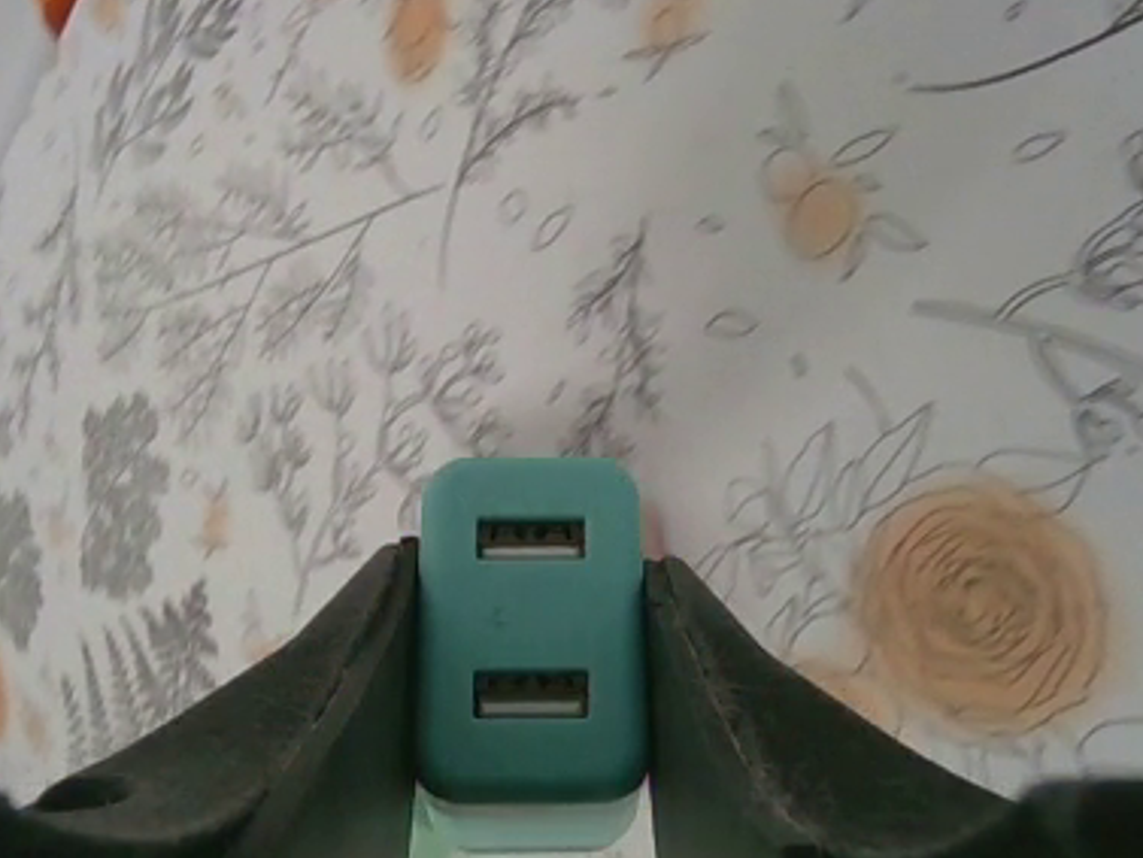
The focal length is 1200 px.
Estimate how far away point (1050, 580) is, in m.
0.173
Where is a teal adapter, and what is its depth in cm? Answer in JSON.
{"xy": [532, 704], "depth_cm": 11.7}
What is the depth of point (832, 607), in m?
0.198
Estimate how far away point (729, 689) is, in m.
0.095
